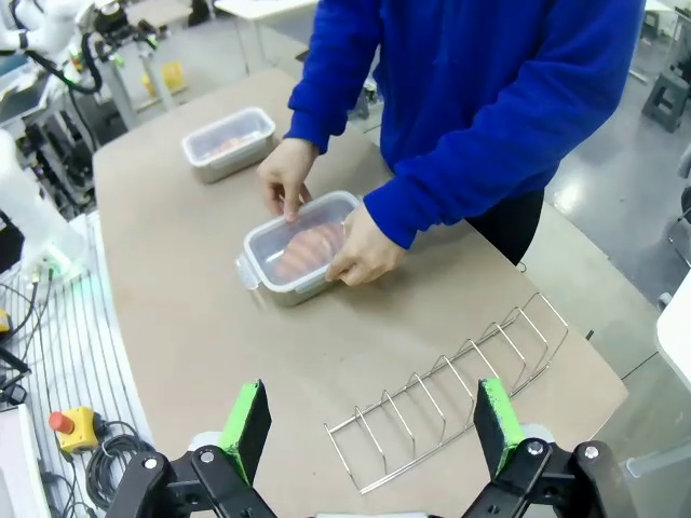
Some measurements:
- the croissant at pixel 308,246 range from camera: 59.6 cm.
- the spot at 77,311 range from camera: 77.3 cm.
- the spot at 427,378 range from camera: 49.4 cm.
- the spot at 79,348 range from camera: 71.7 cm.
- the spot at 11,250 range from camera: 153.9 cm.
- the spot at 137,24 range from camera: 69.0 cm.
